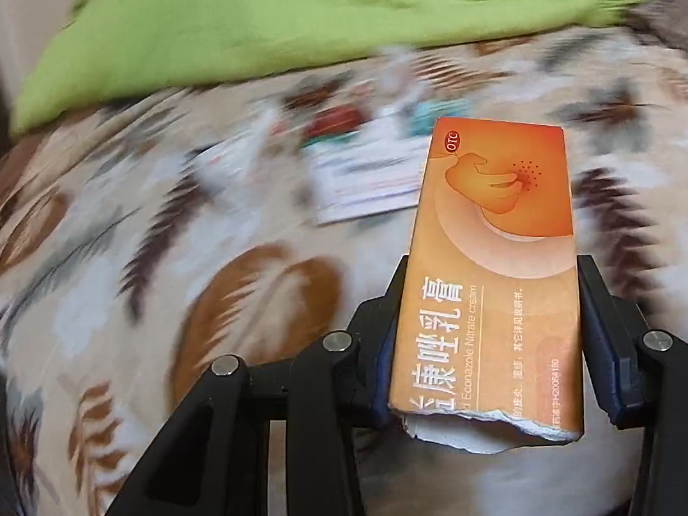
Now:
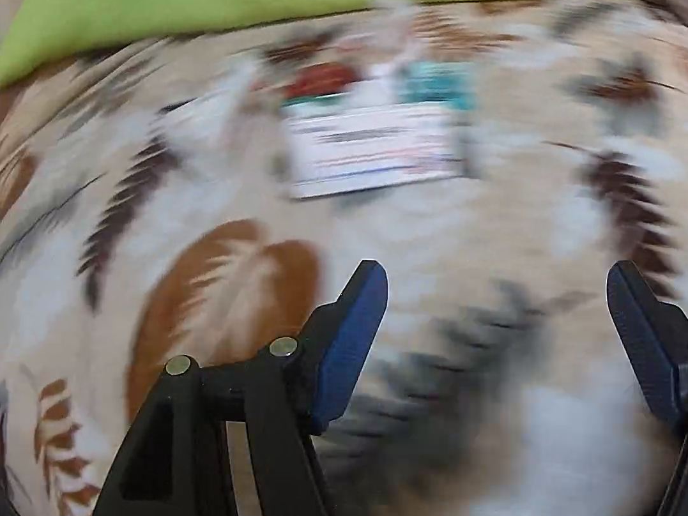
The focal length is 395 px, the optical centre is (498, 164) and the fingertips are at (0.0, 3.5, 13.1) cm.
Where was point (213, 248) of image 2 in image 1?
[247, 267]
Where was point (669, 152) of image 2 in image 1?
[652, 164]
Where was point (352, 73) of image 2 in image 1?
[362, 115]
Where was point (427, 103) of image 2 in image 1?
[431, 136]
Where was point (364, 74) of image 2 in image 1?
[373, 115]
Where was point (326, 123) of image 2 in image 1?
[343, 157]
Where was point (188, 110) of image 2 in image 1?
[218, 150]
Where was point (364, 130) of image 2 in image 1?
[376, 161]
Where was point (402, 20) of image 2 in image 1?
[403, 65]
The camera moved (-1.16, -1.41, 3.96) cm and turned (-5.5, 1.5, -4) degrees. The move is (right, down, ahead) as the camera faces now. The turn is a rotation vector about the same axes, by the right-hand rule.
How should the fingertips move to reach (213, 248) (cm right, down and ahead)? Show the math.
Match in image 1: (247, 267)
Lens distortion: large, but it mostly cancels out here
With the camera's turn undone = (247, 267) rotated by (5.5, -1.5, 4) degrees = (232, 211)
Parallax in y = 211 − 248 = -37 px
Pixels from centre = 211 − 164 = 47 px
Depth = (focal length × move down − pixels from centre × move ahead) / parallax = (395 × (-1.41) − 47 × 3.96) / (-37) = (-556.95 − 186.12) / (-37) = -743.07 / (-37) = 20.1 cm
Right of the camera ≈ -18.4 cm
Down from the camera ≈ 5.5 cm
From the fingertips = (right, down, depth) − fingertips = (-18.4, 5.5, 20.1) − (0.0, 3.5, 13.1) = (-18.4, 2.0, 7.0) cm
If I closed now, would that point be between the fingertips? no
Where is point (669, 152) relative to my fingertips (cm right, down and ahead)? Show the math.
Match in image 1: (652, 164)
Lens distortion: too large to triangulate
Estimated depth ≈ 33.2 cm
Right of the camera ≈ 15.3 cm
Down from the camera ≈ -1.1 cm
From the fingertips = (right, down, depth) − fingertips = (15.3, -1.1, 33.2) − (0.0, 3.5, 13.1) = (15.3, -4.6, 20.1) cm
If I closed now, would that point be between the fingertips? no
